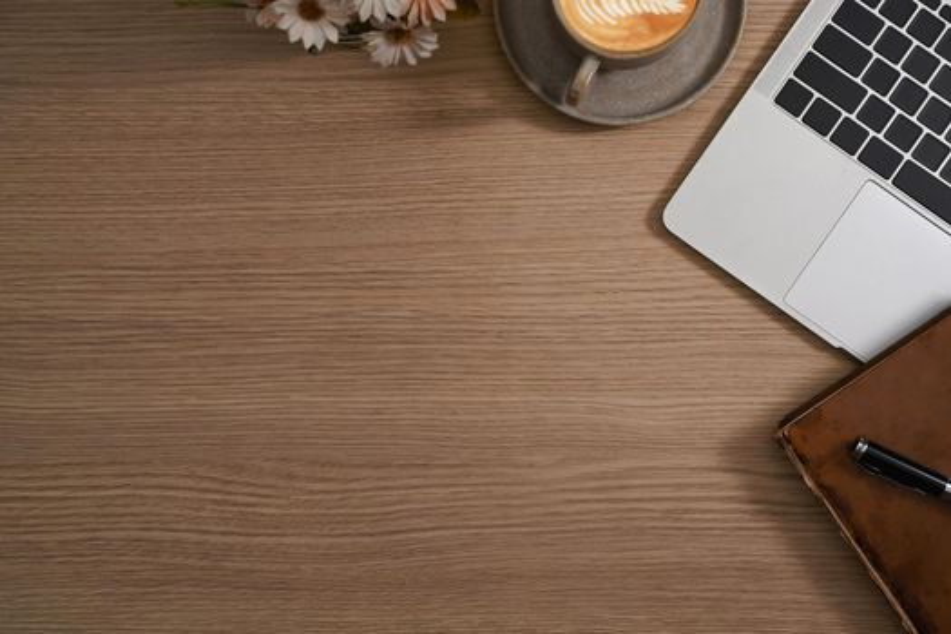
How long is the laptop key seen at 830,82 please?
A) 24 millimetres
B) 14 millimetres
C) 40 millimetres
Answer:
C
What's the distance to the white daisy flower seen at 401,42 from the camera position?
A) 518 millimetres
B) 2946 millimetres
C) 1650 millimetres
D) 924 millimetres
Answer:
D
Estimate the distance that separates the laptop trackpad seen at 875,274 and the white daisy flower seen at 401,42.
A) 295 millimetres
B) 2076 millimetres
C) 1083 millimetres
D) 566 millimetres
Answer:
A
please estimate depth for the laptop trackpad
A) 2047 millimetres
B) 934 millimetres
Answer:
B
